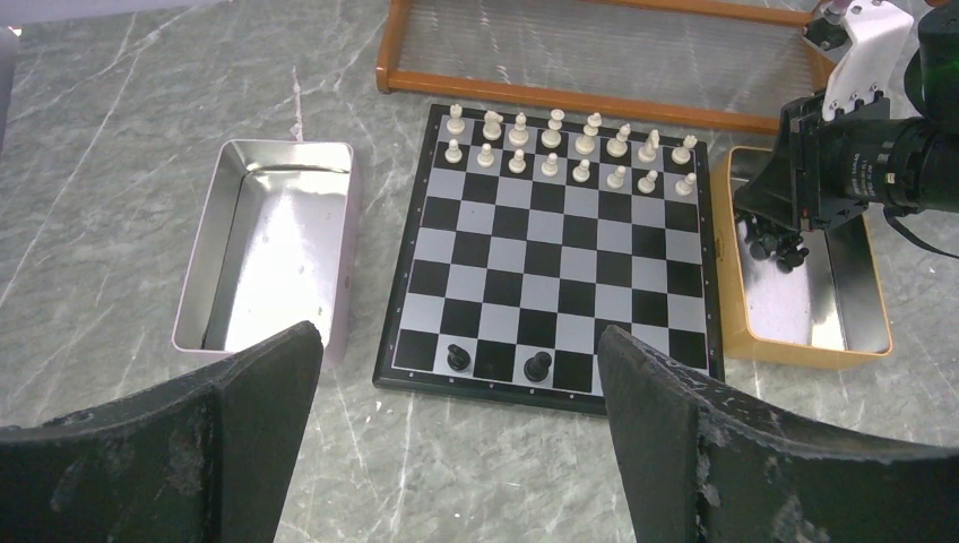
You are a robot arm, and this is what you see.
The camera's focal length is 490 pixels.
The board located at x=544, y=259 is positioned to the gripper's right.
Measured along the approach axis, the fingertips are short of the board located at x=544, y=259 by 20.1 centimeters.
